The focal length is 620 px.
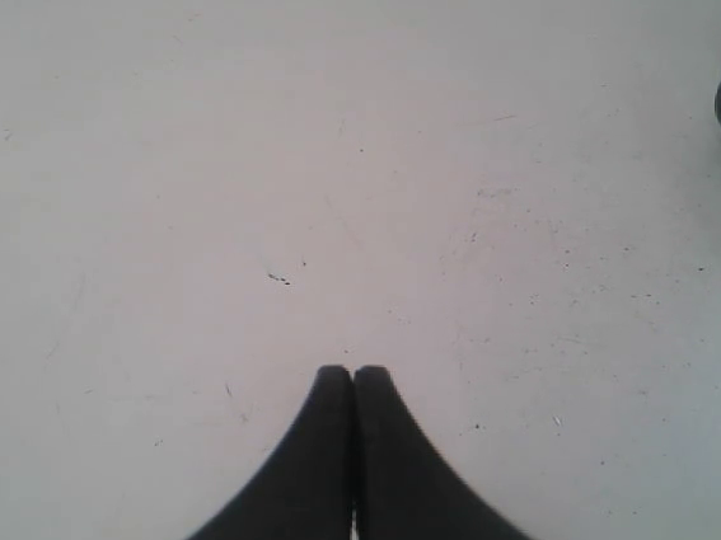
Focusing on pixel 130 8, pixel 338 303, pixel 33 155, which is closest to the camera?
pixel 338 303

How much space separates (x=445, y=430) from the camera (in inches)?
10.15

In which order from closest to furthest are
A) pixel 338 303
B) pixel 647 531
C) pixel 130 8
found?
pixel 647 531 < pixel 338 303 < pixel 130 8

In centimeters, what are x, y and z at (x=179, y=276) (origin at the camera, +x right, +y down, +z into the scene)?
(-9.6, 0.3, 33.0)

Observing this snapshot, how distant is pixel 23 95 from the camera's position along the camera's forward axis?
487 millimetres

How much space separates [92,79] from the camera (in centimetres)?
50.2

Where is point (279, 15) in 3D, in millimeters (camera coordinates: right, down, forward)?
(-76, -239, 579)

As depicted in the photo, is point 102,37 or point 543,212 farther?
point 102,37

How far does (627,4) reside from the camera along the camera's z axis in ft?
1.83

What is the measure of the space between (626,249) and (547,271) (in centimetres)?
4.6

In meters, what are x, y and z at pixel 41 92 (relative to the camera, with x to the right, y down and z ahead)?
(-0.253, -0.141, 0.489)

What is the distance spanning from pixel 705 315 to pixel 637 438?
3.21 inches

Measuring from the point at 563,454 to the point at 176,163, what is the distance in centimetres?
29.3

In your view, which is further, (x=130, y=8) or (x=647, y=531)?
(x=130, y=8)

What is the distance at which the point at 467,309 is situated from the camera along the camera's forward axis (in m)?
0.30

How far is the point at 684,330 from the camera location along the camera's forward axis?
29.1cm

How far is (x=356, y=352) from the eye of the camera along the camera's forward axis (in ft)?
0.94

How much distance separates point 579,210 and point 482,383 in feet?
0.45

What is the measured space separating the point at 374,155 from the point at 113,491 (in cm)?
25.1

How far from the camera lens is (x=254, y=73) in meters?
0.50

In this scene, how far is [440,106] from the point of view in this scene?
1.476 ft

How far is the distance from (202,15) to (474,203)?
36.8 centimetres

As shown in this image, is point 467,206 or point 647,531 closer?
point 647,531
